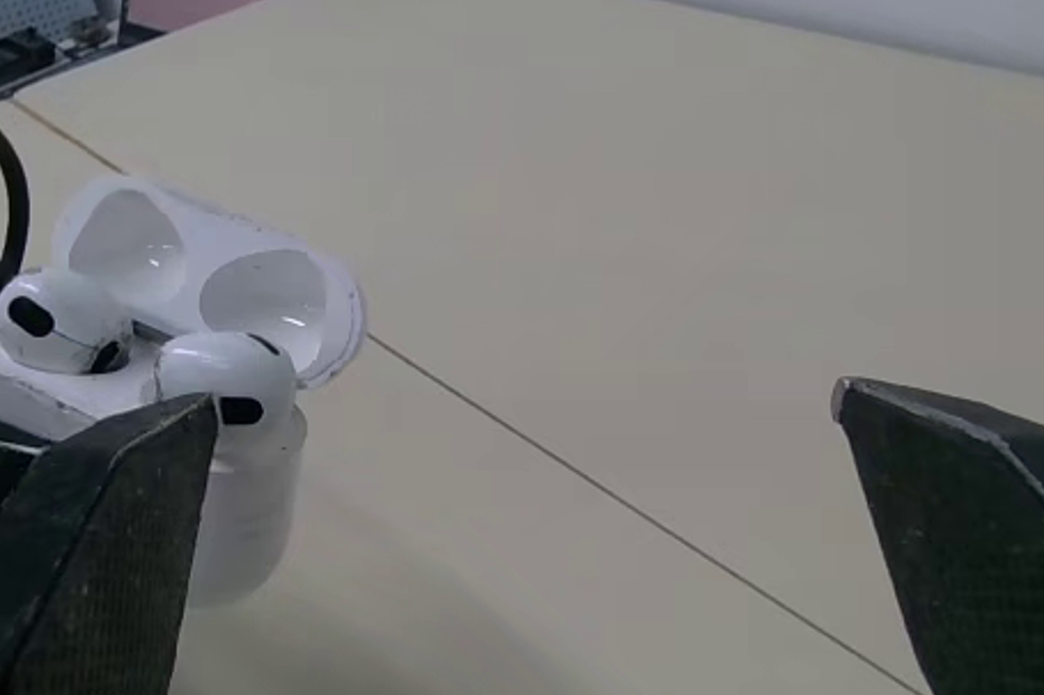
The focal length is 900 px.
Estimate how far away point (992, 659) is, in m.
0.073
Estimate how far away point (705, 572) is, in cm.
27.2
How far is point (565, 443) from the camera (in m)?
0.323
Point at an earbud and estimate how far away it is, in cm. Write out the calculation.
Location: (58, 324)
Endpoints: (57, 373), (67, 272)
Size in pixels = √((67 - 57)² + (373 - 272)²) = 101 px
Physical size ≈ 1.6 cm
Distance = focal length · physical size / size in pixels = 900 · 1.6 / 101 = 14.3 cm
